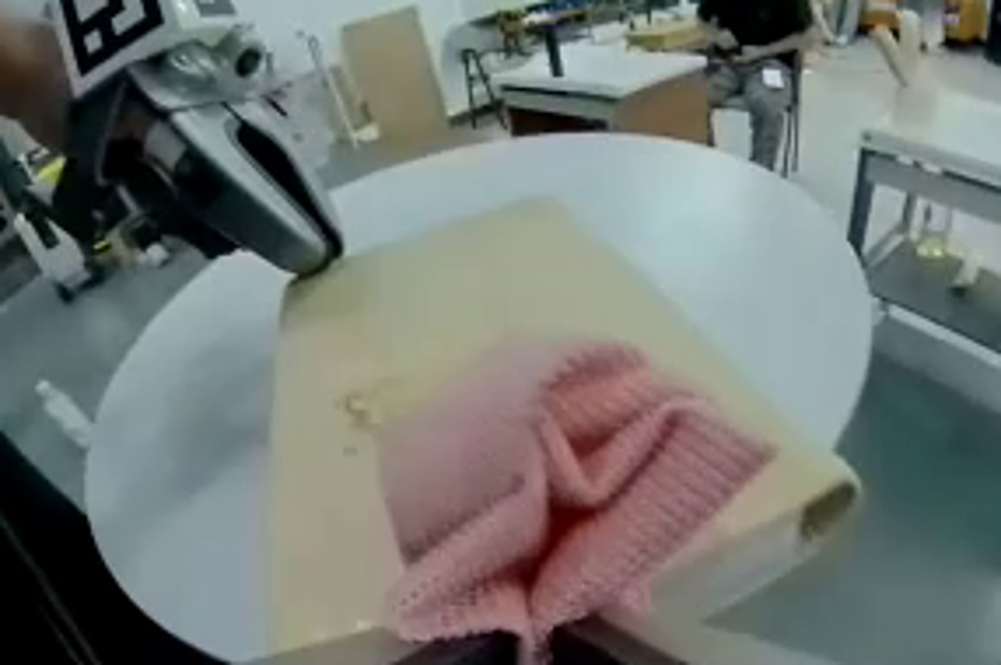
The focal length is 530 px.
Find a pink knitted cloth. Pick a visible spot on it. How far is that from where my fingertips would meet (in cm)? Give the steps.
Where the fingertips would meet: pixel (501, 588), depth ≈ 10.7 cm
Pink knitted cloth: pixel (558, 470), depth ≈ 10.0 cm
Forward = object depth - fingertip depth = 10.0 - 10.7 = -0.7 cm
Right of the fingertips ≈ 1.2 cm
Down from the fingertips ≈ -2.8 cm
Total distance = sqrt(forward^2 + right^2 + down^2) = sqrt((-0.7)^2 + 1.2^2 + (-2.8)^2) = 3.1 cm
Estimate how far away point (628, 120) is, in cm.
148.0
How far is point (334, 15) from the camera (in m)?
3.205
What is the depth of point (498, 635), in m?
0.090
